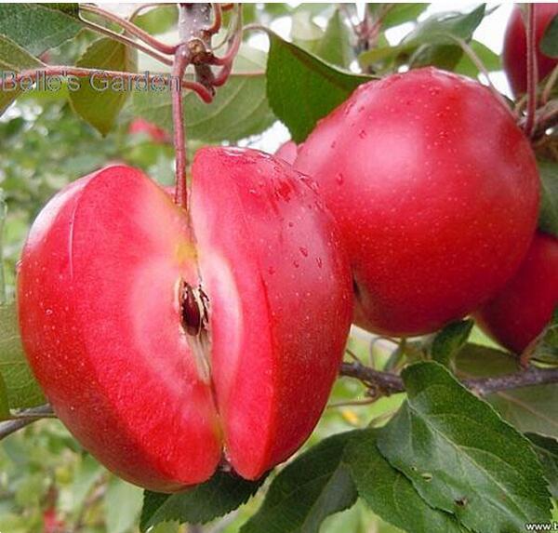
How much is the distance from the apple stem at (179, 126) to the apple at (188, 315), in centimetres?
4.3
Taking depth into account, what's the distance between the surface at (138, 432) and the surface at (492, 455), in centimetres?
9.2
Estimate the true distance between the surface at (232, 239) and the surface at (194, 371). (in centimetres)
3.1
Compute the depth of the apple at (188, 315) in camera coordinates. (in centimetres)
31.0
